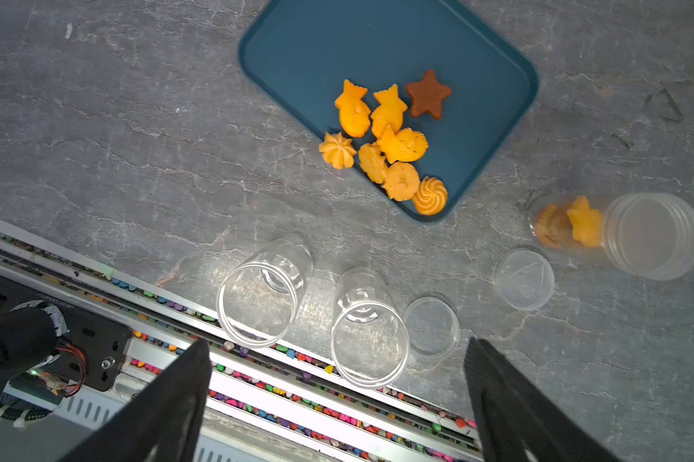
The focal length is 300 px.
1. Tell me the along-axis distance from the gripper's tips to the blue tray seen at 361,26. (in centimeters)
33.8 cm.
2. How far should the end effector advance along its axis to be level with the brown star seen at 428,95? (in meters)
0.285 m.
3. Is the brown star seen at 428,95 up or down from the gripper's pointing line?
Up.
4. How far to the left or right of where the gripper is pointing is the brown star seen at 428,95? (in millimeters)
Right 99 mm.
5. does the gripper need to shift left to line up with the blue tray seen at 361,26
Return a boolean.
False
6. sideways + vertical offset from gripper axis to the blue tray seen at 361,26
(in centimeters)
Right 2.5 cm, then up 9.4 cm.
